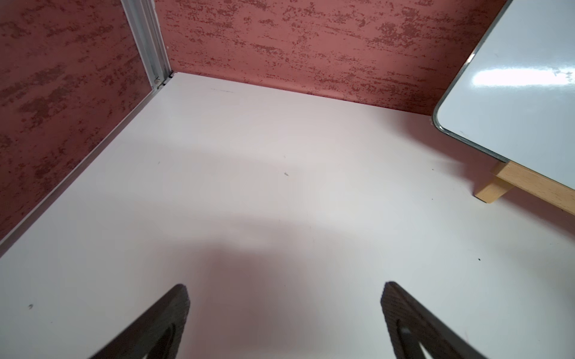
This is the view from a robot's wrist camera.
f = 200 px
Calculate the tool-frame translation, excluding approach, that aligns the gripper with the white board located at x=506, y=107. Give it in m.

right: 0.257, then up: 0.051

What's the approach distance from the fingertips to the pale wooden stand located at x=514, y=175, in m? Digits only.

0.148

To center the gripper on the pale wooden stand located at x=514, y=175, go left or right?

right

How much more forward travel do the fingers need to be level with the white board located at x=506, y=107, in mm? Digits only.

181

